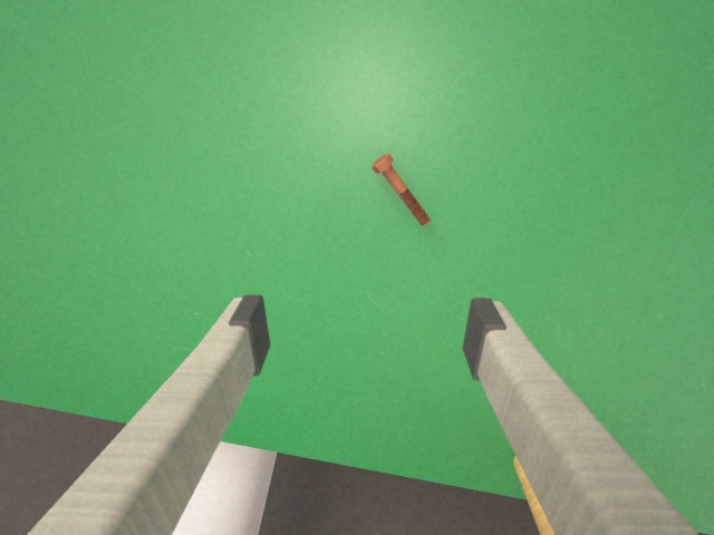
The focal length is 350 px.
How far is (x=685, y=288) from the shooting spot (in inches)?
6.73

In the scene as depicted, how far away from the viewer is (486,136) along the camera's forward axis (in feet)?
0.453

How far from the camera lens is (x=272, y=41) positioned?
12.4cm

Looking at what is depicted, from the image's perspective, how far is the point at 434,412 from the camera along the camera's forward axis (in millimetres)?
219

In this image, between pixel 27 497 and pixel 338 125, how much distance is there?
592 millimetres

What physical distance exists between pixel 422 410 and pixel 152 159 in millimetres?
199

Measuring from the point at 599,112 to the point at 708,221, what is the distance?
7.7cm

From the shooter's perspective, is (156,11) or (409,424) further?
(409,424)

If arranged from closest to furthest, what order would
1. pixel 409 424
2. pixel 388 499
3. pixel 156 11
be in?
1. pixel 156 11
2. pixel 409 424
3. pixel 388 499

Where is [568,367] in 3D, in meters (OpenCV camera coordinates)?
(0.120, 0.057, 0.198)

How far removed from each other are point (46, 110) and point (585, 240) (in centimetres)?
23.3

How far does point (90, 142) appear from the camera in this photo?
0.142 meters

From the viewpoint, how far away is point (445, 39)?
4.83 inches

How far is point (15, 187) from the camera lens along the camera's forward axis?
152 millimetres

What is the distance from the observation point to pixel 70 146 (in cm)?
14.3

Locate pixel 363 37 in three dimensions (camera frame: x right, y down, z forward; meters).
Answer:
(0.002, -0.081, 0.123)

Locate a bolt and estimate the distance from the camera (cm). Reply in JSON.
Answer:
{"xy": [399, 187], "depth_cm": 14.3}

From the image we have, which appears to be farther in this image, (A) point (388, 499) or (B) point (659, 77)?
(A) point (388, 499)
